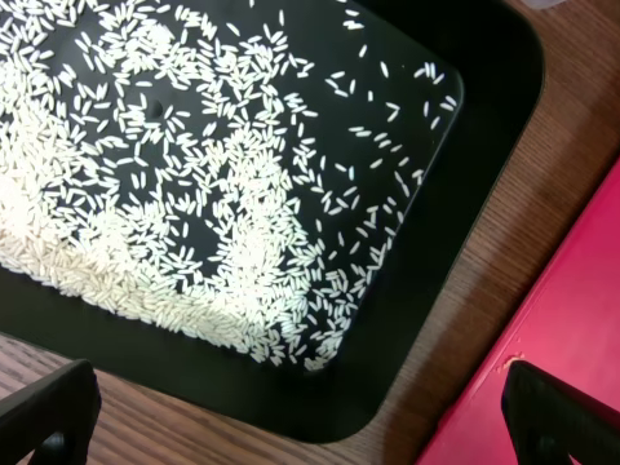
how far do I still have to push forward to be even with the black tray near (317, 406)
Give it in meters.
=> The black tray near (317, 406) is 0.064 m ahead.
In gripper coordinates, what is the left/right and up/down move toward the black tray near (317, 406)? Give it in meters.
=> You'd move 0.007 m right and 0.080 m down.
